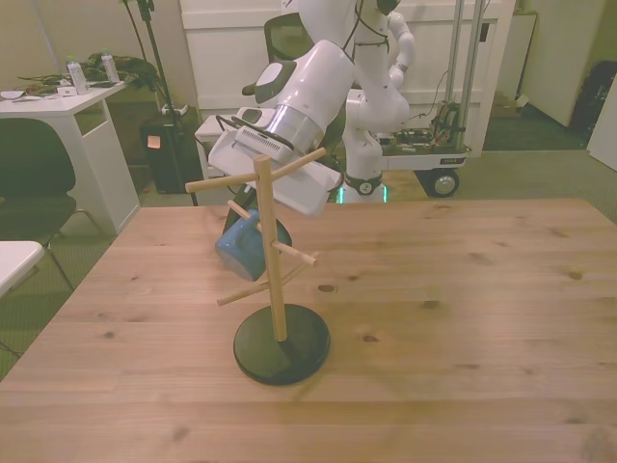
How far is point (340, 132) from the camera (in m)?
0.69
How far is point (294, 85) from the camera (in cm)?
56.5
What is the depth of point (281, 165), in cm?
56.7
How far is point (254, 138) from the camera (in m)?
0.58
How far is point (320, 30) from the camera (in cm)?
71.9
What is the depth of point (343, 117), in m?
0.70
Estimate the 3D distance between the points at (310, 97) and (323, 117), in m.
0.03
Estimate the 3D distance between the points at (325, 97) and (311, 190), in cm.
14.0
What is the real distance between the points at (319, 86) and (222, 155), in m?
0.18
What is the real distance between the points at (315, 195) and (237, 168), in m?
0.13
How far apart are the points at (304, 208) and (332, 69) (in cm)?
20.9
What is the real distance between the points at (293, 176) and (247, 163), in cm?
7.8
